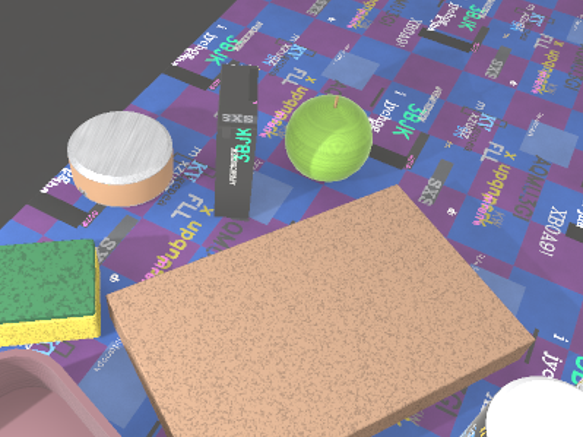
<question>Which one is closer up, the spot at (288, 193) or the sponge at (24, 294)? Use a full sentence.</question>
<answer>Comparing the spot at (288, 193) and the sponge at (24, 294), the smaller distance from the camera belongs to the sponge at (24, 294).</answer>
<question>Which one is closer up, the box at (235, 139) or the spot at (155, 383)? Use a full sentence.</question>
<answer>Comparing the box at (235, 139) and the spot at (155, 383), the smaller distance from the camera belongs to the spot at (155, 383).</answer>
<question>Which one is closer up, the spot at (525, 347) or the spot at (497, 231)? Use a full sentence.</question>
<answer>Comparing the spot at (525, 347) and the spot at (497, 231), the smaller distance from the camera belongs to the spot at (525, 347).</answer>
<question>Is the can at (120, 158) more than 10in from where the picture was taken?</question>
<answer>Yes</answer>
